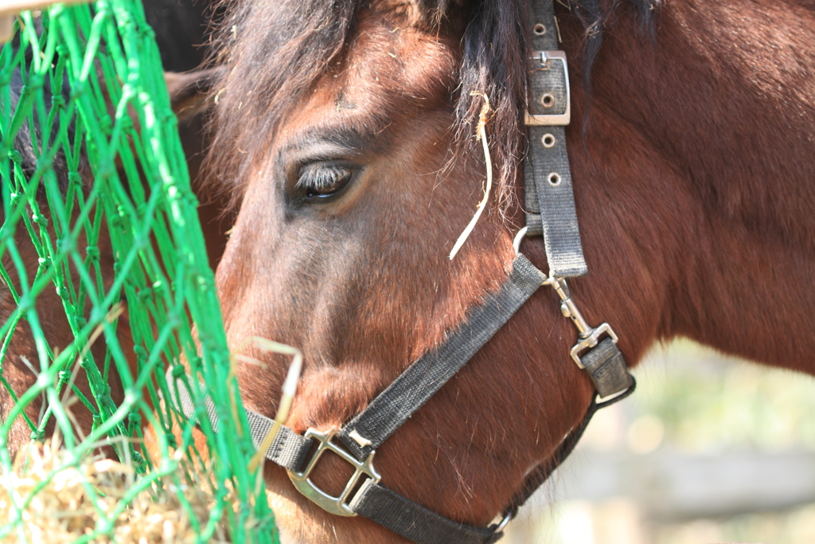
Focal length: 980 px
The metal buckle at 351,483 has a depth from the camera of 26.7 inches.
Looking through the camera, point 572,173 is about 27.1 inches away.
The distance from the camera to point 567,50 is 27.5 inches.
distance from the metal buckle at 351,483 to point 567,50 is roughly 13.4 inches
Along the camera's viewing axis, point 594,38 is 26.8 inches out.
